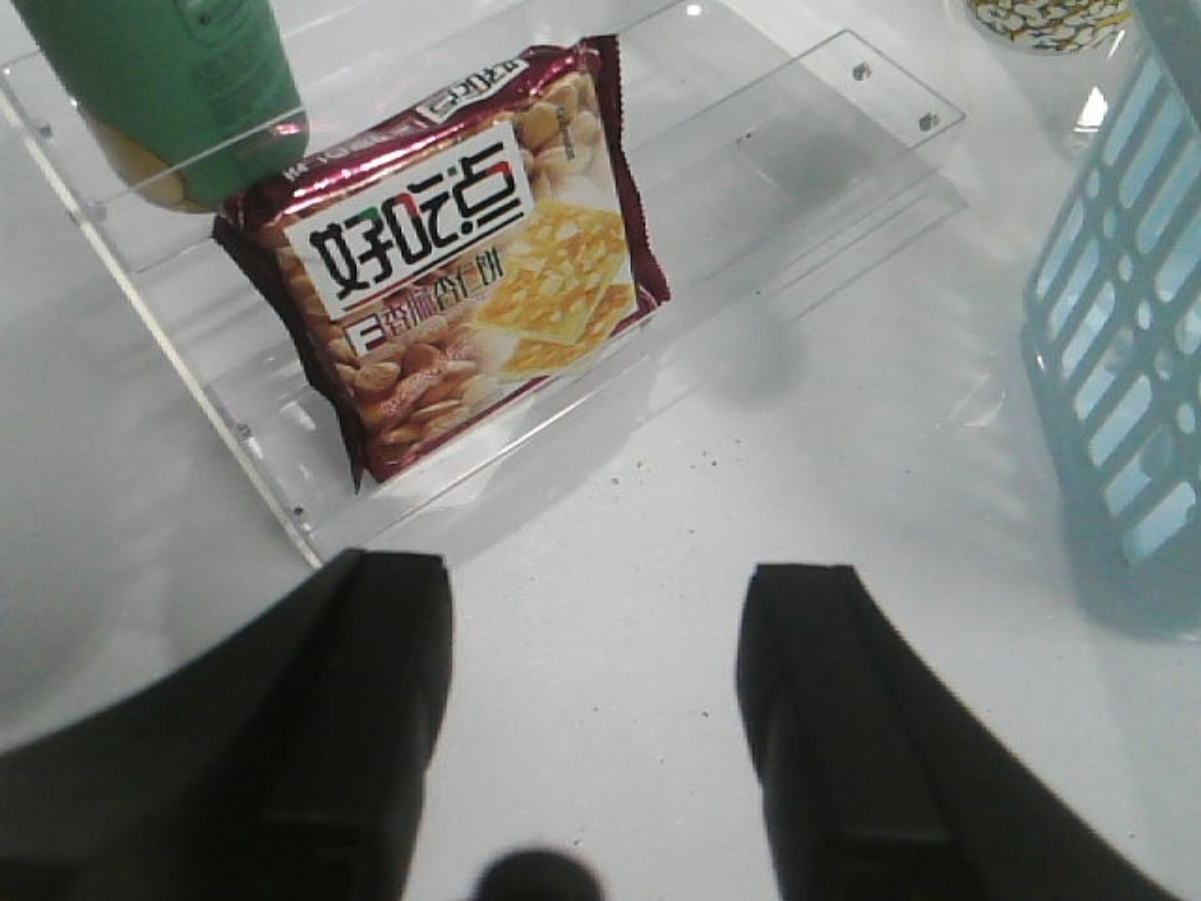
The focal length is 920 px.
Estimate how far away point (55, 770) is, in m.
0.069
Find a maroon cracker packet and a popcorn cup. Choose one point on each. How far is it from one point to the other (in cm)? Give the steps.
Maroon cracker packet: pixel (453, 258), depth ≈ 30.8 cm
Popcorn cup: pixel (1057, 32), depth ≈ 48.5 cm
Offset in the image plane ≈ 32.3 cm
Depth offset = 48.5 − 30.8 = 17.7 cm
Straight-line distance = √(offset in the image plane² + depth offset²) = √(32.3² + 17.7²) = 36.8 cm
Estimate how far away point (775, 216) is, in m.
0.441
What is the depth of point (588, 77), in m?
0.309
